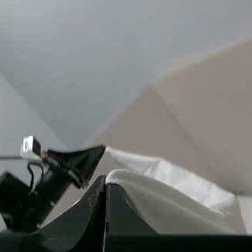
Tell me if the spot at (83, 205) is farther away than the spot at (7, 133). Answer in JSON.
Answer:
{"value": false}
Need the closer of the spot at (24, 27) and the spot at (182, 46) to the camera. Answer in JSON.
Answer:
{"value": "spot at (182, 46)"}
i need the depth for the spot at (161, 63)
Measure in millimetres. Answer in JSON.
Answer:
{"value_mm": 1013}
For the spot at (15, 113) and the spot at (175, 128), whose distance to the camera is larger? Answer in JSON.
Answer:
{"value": "spot at (15, 113)"}
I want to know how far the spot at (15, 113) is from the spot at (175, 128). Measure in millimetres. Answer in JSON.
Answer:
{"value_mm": 1371}
